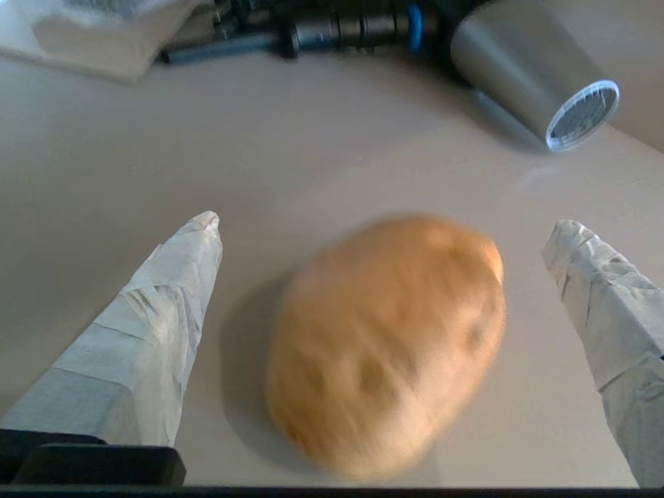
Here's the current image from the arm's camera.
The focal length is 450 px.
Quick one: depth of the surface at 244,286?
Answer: 0.202 metres
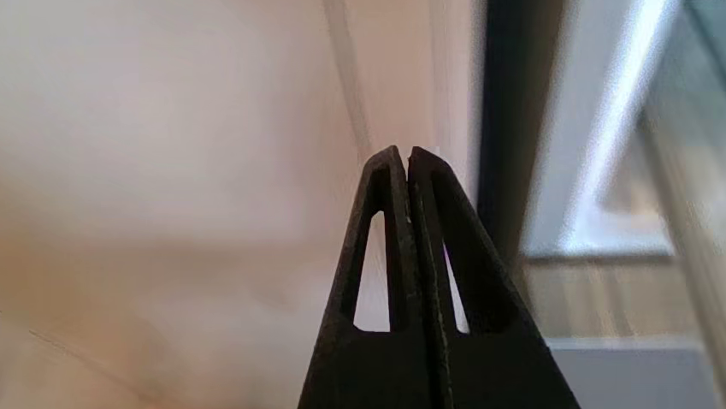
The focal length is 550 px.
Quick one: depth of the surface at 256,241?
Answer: 0.457 metres
